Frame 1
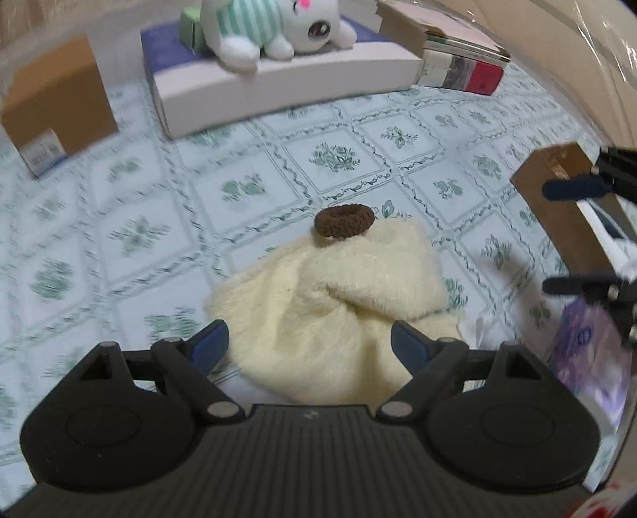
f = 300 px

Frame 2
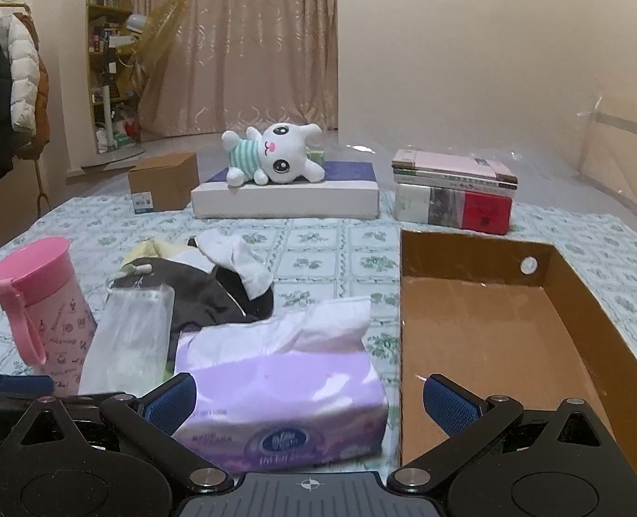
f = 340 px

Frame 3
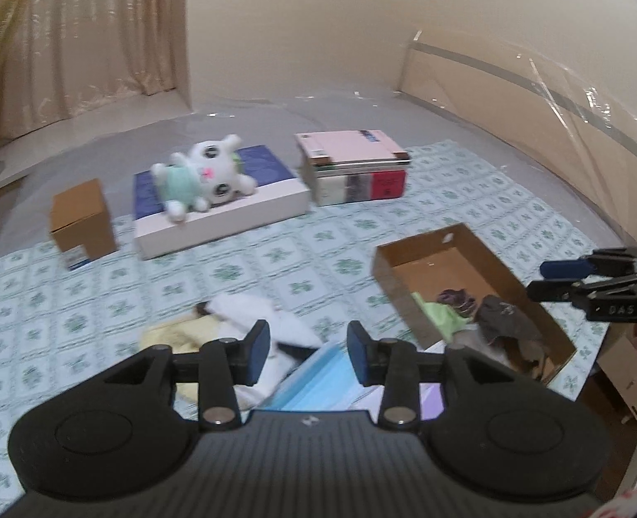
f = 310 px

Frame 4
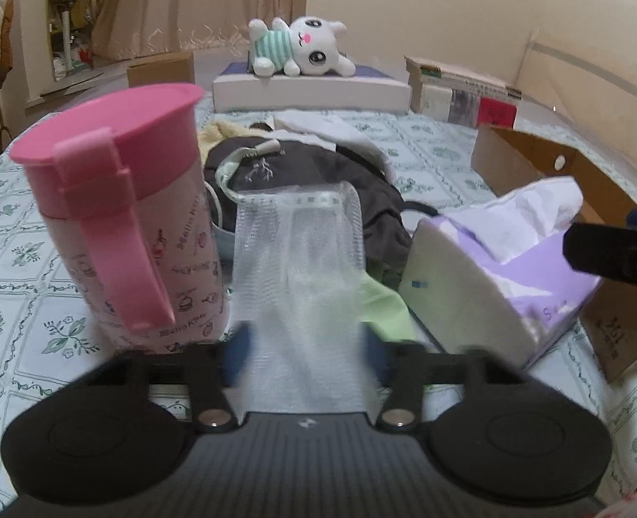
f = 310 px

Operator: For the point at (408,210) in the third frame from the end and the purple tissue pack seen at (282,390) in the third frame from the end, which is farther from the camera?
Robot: The point at (408,210) in the third frame from the end.
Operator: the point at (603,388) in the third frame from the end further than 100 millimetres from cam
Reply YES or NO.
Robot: YES
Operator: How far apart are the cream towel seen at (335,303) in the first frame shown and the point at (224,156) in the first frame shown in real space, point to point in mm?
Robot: That's roughly 181 millimetres.
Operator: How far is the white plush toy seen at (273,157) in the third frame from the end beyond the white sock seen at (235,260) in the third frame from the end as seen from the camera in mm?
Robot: Just about 235 millimetres.
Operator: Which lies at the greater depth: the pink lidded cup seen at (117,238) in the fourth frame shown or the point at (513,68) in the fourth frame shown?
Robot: The point at (513,68) in the fourth frame shown is farther.
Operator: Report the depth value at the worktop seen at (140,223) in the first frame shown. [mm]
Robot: Roughly 219 millimetres.
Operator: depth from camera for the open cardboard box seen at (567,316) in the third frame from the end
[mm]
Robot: About 322 millimetres from the camera.
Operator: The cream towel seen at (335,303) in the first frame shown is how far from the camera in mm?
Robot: Maybe 171 millimetres.
